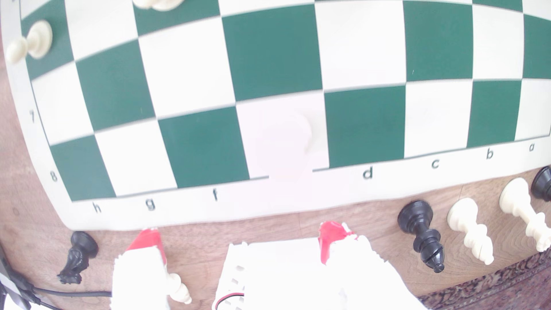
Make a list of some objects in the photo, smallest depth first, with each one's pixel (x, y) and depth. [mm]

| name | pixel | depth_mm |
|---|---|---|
| white chess piece | [38, 42] | 110 |
| green white chessboard | [132, 117] | 145 |
| white chess piece | [282, 147] | 157 |
| white chess piece | [514, 199] | 171 |
| black chess piece | [415, 218] | 173 |
| white chess piece | [462, 216] | 175 |
| black chess piece | [84, 247] | 178 |
| white chess piece | [178, 291] | 195 |

